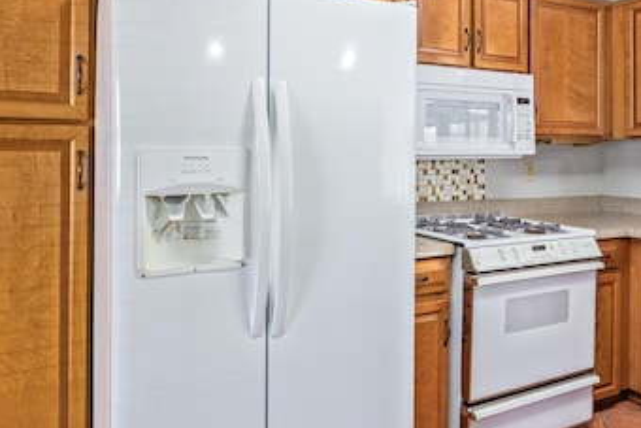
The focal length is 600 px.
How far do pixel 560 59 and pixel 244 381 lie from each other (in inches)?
92.7

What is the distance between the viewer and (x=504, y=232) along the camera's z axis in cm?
263

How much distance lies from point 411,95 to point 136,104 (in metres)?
0.84

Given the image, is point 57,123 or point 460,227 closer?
point 57,123

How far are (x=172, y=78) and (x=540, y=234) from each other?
1.77 metres

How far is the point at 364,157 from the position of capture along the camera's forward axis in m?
1.77

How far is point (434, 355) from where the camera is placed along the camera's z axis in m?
2.35

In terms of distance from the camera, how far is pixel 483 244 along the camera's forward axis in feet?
7.75

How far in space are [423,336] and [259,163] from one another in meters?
1.11

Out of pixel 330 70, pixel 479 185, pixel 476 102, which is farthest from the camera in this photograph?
pixel 479 185

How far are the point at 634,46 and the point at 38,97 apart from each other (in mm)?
2914

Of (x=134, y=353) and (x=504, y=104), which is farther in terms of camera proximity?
(x=504, y=104)

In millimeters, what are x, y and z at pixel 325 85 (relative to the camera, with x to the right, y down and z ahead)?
(16, -371, 1681)

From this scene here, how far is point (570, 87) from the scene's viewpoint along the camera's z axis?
3.04m

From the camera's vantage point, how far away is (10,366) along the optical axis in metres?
1.62

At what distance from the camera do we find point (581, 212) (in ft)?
11.5

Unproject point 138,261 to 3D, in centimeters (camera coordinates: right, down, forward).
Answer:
(-44, 11, 150)

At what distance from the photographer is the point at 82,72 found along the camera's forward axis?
161 centimetres

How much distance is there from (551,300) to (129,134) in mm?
1864

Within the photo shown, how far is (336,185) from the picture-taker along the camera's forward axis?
173 centimetres

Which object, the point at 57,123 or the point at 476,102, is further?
the point at 476,102

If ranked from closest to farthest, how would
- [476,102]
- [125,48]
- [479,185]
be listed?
1. [125,48]
2. [476,102]
3. [479,185]

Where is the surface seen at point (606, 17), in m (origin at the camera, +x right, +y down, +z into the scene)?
(1.59, -1.09, 3.14)
